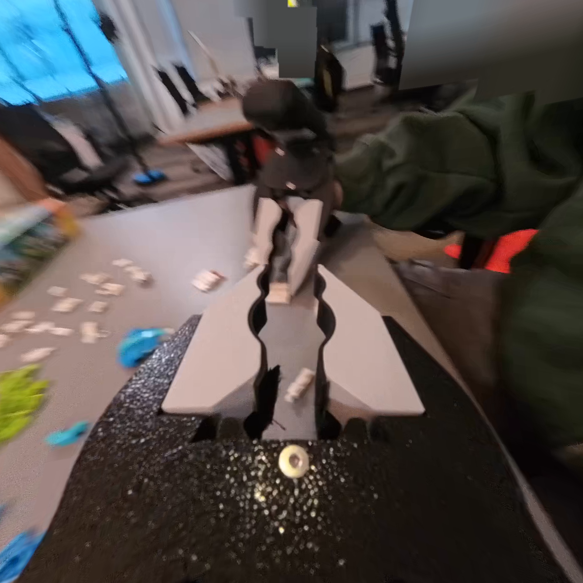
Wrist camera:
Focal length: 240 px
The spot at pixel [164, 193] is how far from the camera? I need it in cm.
It's roughly 277.7 cm from the lens.
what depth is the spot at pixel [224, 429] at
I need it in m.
0.058 m or so.
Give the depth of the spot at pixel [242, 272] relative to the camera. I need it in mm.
Close to 317 mm.
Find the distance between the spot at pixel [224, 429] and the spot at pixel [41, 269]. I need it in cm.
~55.3 cm
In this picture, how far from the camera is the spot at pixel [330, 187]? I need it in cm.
24.6 cm or so.
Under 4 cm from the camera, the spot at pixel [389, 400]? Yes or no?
no
